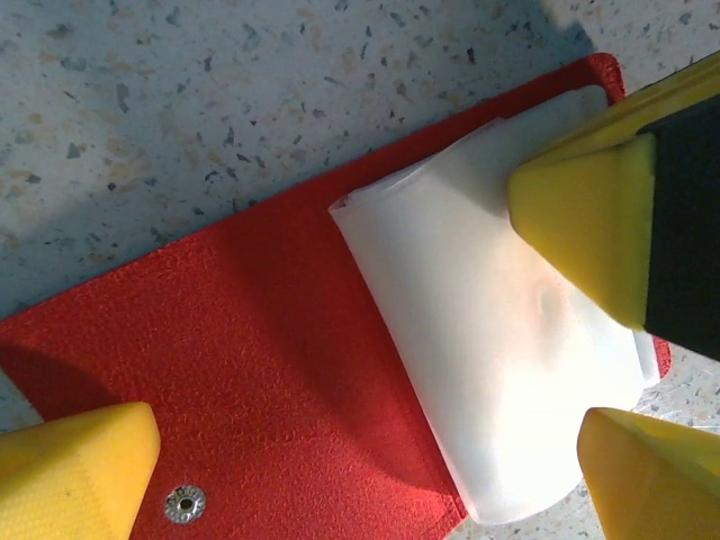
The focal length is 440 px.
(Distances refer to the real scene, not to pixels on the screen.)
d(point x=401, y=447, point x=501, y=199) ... 3 in.
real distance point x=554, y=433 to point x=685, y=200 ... 3 in.
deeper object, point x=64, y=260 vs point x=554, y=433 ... Point x=554, y=433.
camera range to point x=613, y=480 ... 3 in.
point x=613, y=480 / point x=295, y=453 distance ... 3 in.
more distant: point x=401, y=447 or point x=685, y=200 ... Point x=401, y=447.
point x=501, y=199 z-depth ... 4 in.
